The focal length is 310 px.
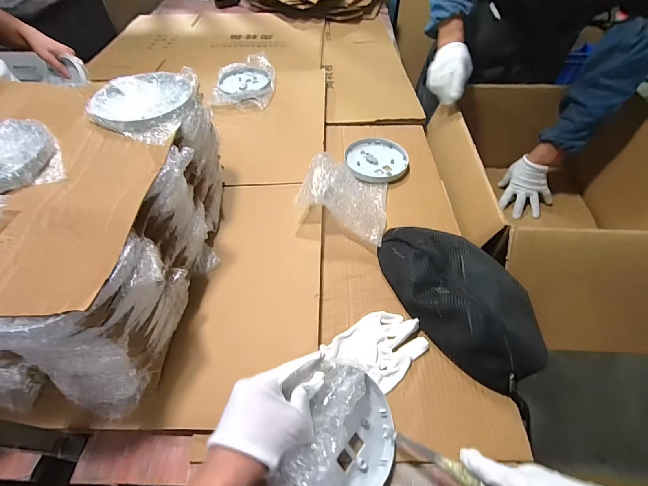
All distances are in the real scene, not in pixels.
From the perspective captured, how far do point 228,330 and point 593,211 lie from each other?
941 millimetres

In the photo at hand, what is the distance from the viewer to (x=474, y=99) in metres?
0.811

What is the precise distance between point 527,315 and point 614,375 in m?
1.005

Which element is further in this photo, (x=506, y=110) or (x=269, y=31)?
(x=269, y=31)

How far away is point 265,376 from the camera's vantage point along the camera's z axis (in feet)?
1.039

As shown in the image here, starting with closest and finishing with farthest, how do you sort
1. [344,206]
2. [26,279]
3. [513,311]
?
[26,279], [513,311], [344,206]

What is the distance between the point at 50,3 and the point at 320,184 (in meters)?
1.450

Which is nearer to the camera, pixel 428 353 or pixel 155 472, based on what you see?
pixel 155 472

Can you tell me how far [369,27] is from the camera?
1.096 m

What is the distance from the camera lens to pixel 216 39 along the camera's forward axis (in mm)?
1020

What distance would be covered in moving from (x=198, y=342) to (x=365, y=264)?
281 mm

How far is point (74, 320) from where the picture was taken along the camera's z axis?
274 millimetres

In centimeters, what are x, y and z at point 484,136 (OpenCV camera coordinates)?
(43.7, -28.9, 85.2)

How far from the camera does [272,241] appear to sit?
53.8cm

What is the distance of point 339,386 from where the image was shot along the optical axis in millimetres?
355

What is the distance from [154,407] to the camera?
384 millimetres

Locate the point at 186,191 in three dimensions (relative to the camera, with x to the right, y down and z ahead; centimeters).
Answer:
(-18.9, -7.0, 42.8)

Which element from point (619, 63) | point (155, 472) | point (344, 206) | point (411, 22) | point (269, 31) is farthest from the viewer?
point (411, 22)

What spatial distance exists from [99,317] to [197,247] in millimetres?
181

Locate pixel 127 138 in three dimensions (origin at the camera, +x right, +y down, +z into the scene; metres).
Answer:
(-0.259, -0.137, 0.412)

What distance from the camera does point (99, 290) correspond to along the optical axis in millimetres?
277

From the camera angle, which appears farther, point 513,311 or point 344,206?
point 344,206

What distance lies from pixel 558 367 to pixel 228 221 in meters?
1.154
